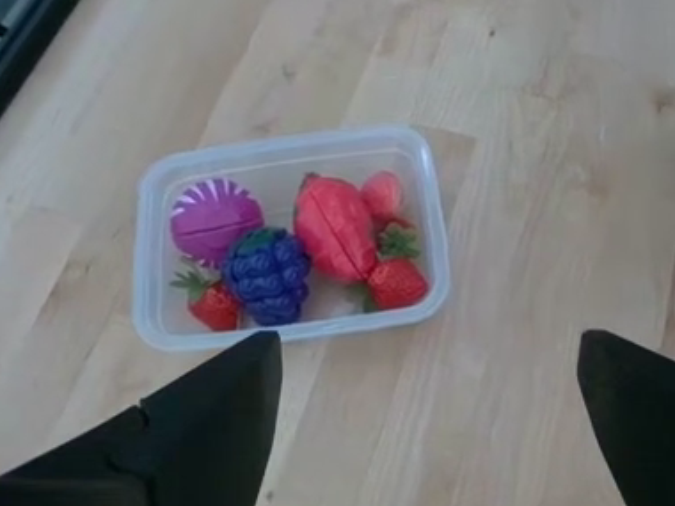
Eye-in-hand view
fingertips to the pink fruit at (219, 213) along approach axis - 22.9 cm
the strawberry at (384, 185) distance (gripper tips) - 25.1 cm
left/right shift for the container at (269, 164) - left: 8.1 cm
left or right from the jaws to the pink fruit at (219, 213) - left
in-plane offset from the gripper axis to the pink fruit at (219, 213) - left: 10.7 cm, down: 3.3 cm
